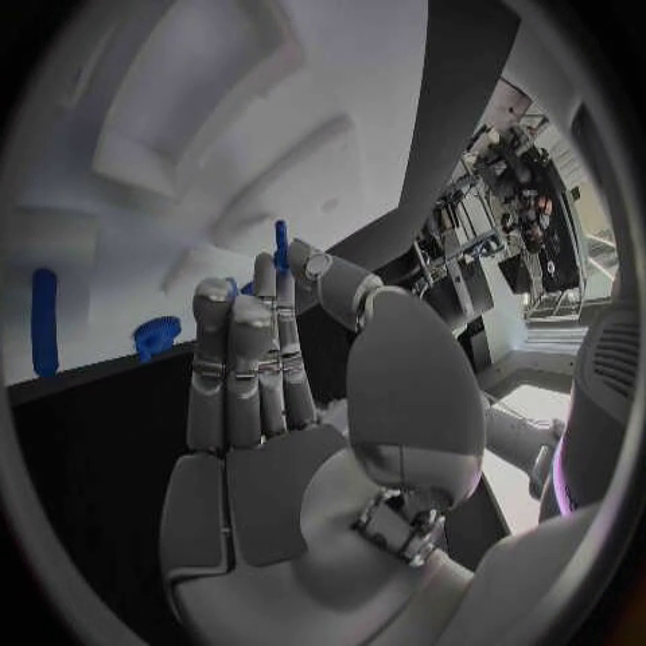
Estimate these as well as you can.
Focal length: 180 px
Of pixel column 224, row 191 and pixel column 225, row 257, is the latter farther from the camera? Write 1 for yes and 0 for no. 1
I want to know how far pixel column 443, row 159 is from the camera. Give it in centimeters. 14.4 cm from the camera.
Give me the depth of pixel column 380, row 175. Give it in centimeters. It's about 13.7 cm away.
How far is pixel column 362, row 260 from where the picture was taken (centimeters)? About 42.4 cm from the camera.
which is nearer, pixel column 207, row 416 or pixel column 481, row 327 Should be pixel column 207, row 416.
